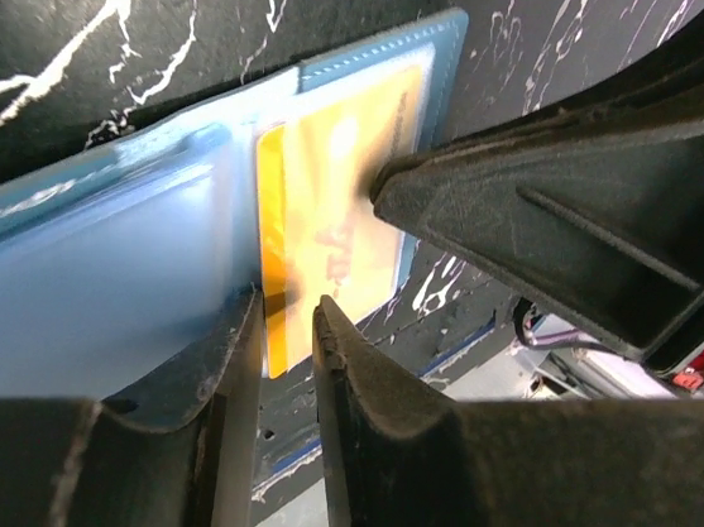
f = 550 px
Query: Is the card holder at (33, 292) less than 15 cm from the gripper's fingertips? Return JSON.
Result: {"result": true}
